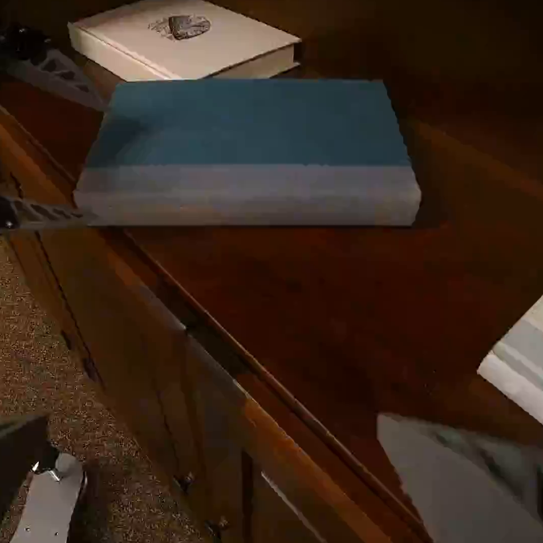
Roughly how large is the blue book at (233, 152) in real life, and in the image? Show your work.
Real size ≈ 23.8 cm
Edge pixels: (90, 152), (406, 152)
Size in the image = 406 − 90 = 316 px
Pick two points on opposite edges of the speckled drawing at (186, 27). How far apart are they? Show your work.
Real size ≈ 6.8 cm
Edge pixels: (150, 29), (211, 26)
Size in the image = √((211 − 150)² + (29 − 26)²) = 61 px
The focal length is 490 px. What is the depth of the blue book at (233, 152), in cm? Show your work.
Distance = focal length × real size ÷ size in the image = 490 × 23.8 ÷ 316 = 36.9 cm
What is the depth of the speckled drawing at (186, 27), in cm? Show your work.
Distance = focal length × real size ÷ size in the image = 490 × 6.8 ÷ 61 = 54.6 cm
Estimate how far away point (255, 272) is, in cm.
32.8
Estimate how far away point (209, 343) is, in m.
0.304
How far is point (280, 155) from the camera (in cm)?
35.5
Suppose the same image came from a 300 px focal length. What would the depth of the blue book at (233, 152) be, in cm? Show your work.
Distance = focal length × real size ÷ size in the image = 300 × 23.8 ÷ 316 = 22.6 cm
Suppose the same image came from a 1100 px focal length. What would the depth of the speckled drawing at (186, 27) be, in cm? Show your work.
Distance = focal length × real size ÷ size in the image = 1100 × 6.8 ÷ 61 = 122.6 cm
